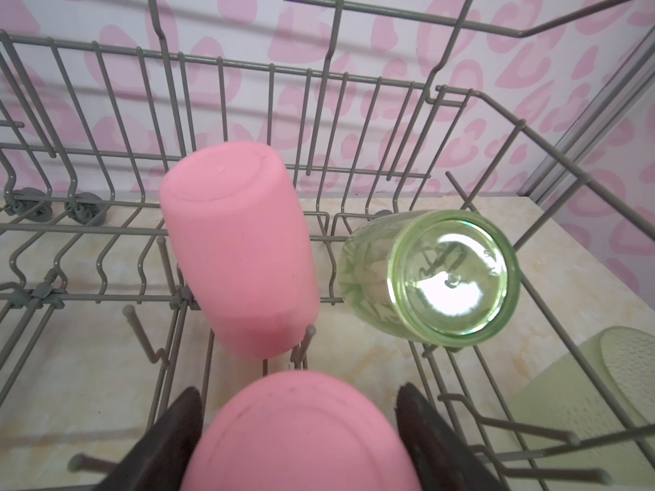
<question>If the two objects switched spots, which would shift right in the camera's view, the green cup seen at (454, 272) or the pink cup seen at (300, 438)?
a. the pink cup b. the green cup</question>
<answer>a. the pink cup</answer>
<question>Sorting by position in the frame with the highest in the image listed first, which of the pink cup seen at (300, 438) or the green cup seen at (454, 272) comes first?
a. the pink cup b. the green cup</question>
<answer>b. the green cup</answer>
<question>Suppose the green cup seen at (454, 272) were placed in the pink cup seen at (300, 438)'s spot. Would it appear smaller in the camera image than it does now?
a. yes b. no</question>
<answer>b. no</answer>
<question>From the camera's view, a person staring at the green cup seen at (454, 272) hears 'look at the pink cup seen at (300, 438)'. Which way do they turn, right or left?
a. right b. left</question>
<answer>b. left</answer>
<question>Is it false that the pink cup seen at (300, 438) is closer to the camera than the green cup seen at (454, 272)?
a. yes b. no</question>
<answer>b. no</answer>
<question>With y pointing up, when moving the mouse from the pink cup seen at (300, 438) to the green cup seen at (454, 272), is the vertical offset negative or positive?
a. negative b. positive</question>
<answer>b. positive</answer>
